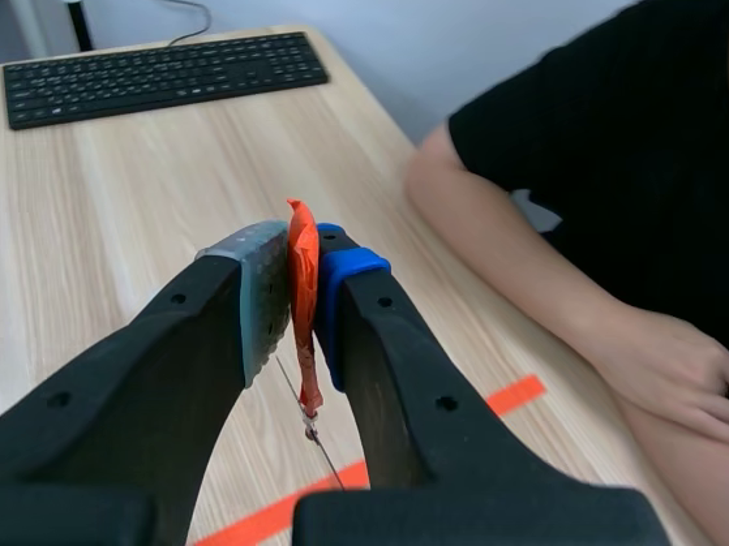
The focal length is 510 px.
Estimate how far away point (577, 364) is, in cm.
50.9
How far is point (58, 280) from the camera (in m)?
0.492
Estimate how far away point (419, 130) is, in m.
0.934
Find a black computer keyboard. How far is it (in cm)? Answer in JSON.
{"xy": [94, 86], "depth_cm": 65.5}
